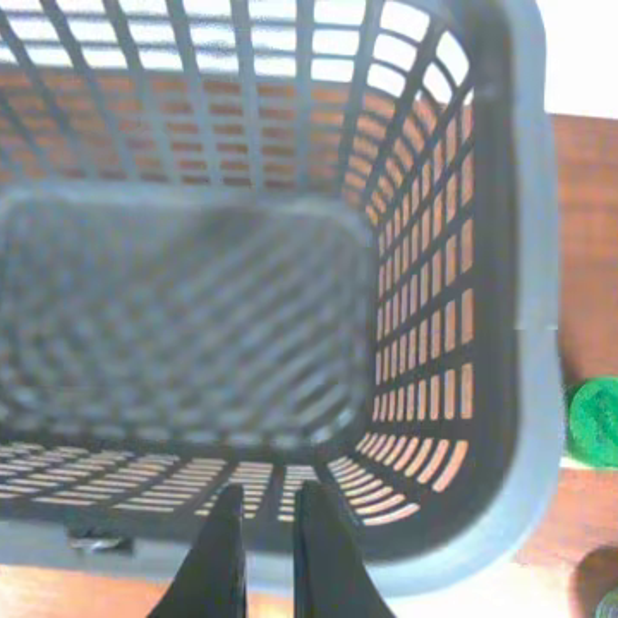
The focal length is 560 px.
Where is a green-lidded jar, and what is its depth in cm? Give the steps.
Pixel: (613, 412)
Edges: (611, 469), (616, 377)
Span in the image = sqrt((616 - 611)^2 + (469 - 377)^2) = 92 px
Actual span: about 6.6 cm
Depth = focal length * actual span / span in the image = 560 * 6.6 / 92 = 40.2 cm
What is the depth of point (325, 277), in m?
0.48
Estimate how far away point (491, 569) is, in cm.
19.2
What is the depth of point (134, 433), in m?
0.45
